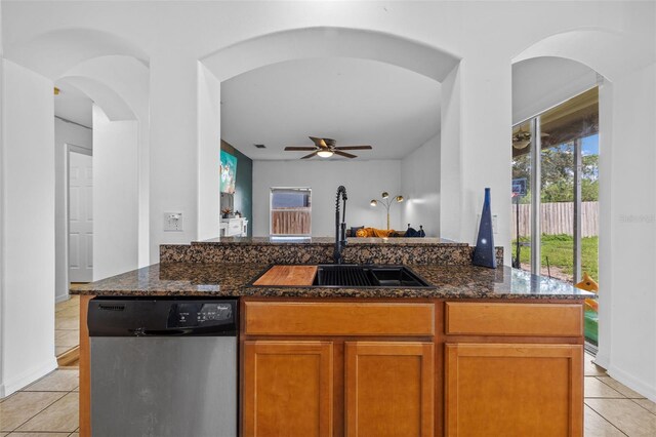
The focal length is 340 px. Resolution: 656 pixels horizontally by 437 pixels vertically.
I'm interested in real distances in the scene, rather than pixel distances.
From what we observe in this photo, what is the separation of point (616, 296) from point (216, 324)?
269 centimetres

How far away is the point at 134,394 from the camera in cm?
129

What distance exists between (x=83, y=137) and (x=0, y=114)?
2.99 metres

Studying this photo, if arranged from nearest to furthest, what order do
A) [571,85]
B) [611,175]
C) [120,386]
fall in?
[120,386]
[611,175]
[571,85]

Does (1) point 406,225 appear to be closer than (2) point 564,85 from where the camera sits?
No

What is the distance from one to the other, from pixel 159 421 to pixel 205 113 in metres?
1.61

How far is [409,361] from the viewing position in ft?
4.29

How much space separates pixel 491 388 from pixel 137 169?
3.34 metres

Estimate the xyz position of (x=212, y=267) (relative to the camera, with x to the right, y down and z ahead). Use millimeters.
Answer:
(-627, 265, 1822)

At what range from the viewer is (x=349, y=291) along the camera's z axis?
1.31 meters

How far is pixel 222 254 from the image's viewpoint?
6.39ft

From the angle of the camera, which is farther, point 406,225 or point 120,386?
point 406,225

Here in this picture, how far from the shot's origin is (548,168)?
3537 millimetres

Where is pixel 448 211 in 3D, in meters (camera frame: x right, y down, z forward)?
(0.76, -0.04, 2.10)

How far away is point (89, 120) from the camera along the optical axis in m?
4.42

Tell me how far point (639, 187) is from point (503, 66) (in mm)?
1246

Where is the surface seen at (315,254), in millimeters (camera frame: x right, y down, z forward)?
(-75, 213, 1958)

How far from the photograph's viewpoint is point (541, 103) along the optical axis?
10.4 ft

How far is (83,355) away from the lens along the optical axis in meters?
1.32

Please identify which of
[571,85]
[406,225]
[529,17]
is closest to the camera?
[529,17]

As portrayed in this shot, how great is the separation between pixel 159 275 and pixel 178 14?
148 cm

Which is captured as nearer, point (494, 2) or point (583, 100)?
point (494, 2)

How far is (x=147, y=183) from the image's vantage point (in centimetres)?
322
